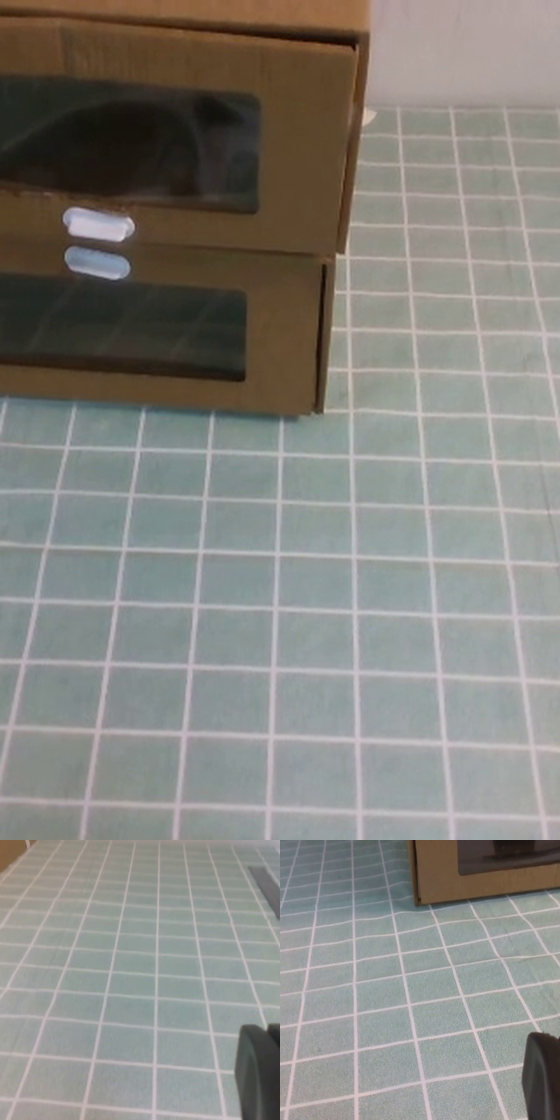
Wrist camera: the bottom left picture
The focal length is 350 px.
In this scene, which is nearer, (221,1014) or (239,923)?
(221,1014)

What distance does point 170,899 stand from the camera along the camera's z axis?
52.8 centimetres

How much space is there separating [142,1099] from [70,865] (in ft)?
1.59

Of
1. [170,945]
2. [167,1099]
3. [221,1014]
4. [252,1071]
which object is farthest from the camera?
[170,945]

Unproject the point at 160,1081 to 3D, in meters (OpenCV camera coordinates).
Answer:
(0.015, 0.077, 0.266)

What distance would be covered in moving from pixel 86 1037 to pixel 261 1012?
0.543 ft

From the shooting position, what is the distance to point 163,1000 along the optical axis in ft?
1.12

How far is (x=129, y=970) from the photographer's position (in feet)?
1.24

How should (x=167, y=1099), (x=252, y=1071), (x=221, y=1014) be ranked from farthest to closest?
1. (x=221, y=1014)
2. (x=167, y=1099)
3. (x=252, y=1071)

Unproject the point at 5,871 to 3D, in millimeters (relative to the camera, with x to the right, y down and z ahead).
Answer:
(-223, -180, 585)

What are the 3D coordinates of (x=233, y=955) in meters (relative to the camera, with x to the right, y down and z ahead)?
(0.108, -0.028, 0.411)

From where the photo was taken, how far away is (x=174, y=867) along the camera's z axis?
640 mm

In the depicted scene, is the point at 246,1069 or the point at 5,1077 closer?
the point at 246,1069

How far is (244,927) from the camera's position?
469mm

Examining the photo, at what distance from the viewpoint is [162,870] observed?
627mm

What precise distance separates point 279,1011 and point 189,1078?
0.12 metres

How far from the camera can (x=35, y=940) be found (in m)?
0.42

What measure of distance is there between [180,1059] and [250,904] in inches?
12.84

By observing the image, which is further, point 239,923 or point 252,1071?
point 239,923

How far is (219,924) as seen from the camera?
0.47 metres

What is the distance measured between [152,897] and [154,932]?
0.352ft

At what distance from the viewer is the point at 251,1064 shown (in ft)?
0.32
